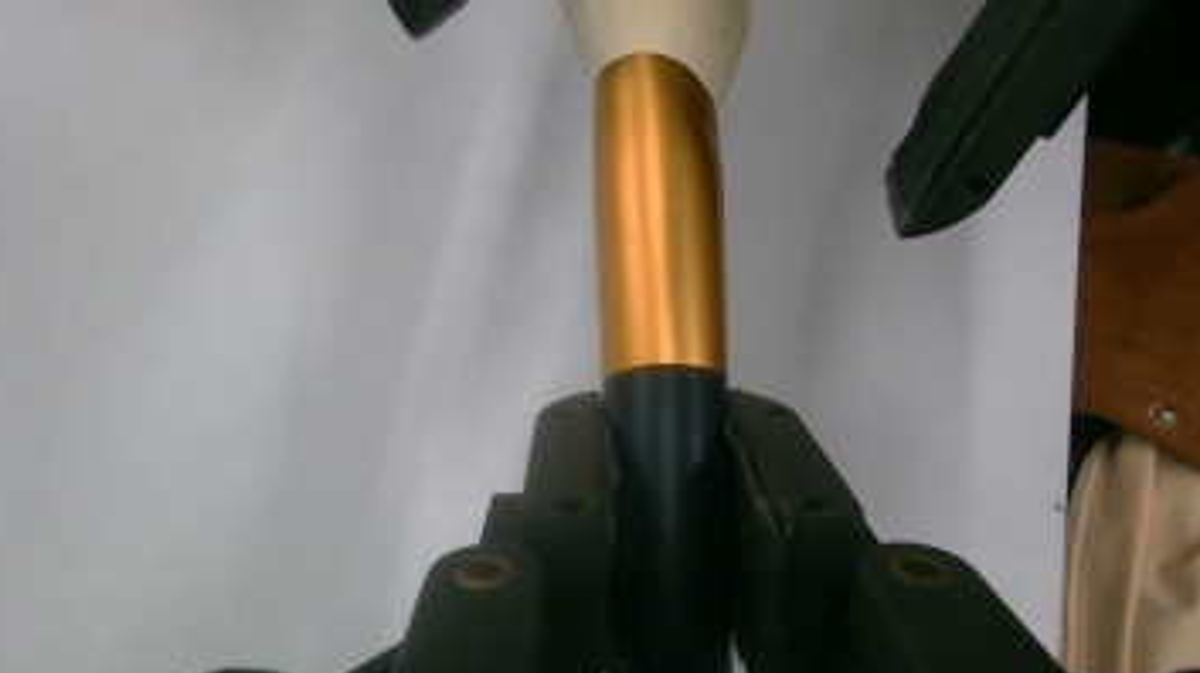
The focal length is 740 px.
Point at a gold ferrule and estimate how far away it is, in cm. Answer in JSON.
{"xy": [657, 168], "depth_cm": 8.8}
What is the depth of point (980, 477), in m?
0.195
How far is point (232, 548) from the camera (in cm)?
15.1
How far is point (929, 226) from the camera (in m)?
0.112
